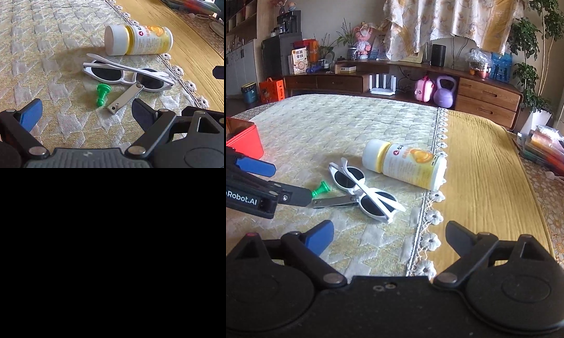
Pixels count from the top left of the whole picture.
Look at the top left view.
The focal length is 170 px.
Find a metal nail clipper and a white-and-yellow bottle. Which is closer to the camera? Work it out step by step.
Metal nail clipper: pixel (124, 98), depth ≈ 19.4 cm
White-and-yellow bottle: pixel (138, 40), depth ≈ 23.2 cm
Comparison: 19.4 < 23.2
Closer: metal nail clipper
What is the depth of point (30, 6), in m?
0.352
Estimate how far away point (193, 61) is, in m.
0.273
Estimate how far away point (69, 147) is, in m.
0.152
